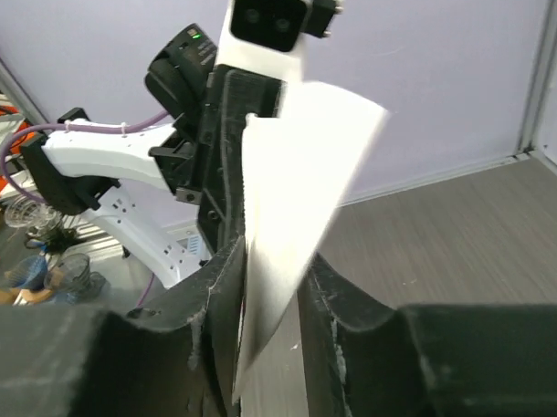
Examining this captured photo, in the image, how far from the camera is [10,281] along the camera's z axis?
0.851 metres

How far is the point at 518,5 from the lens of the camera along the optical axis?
0.655 metres

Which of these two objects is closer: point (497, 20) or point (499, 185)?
point (497, 20)

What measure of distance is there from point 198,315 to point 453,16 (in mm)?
780

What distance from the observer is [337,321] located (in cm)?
6.6

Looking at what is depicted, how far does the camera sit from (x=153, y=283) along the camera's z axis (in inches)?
32.13

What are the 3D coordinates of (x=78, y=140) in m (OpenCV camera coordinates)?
(-0.248, -0.085, 0.436)

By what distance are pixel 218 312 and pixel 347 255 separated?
0.676 metres

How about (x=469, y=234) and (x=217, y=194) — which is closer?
(x=217, y=194)

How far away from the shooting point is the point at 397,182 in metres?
0.902

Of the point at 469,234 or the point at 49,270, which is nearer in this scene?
the point at 469,234

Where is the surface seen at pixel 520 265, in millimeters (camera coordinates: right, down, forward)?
(422, 101, 622)

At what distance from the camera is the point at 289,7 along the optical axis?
201 mm

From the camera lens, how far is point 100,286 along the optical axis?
84.0cm

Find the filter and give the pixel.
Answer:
(293,188)

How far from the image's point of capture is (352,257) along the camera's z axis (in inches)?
28.71

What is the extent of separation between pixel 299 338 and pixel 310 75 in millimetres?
502

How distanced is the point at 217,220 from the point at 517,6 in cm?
74.6
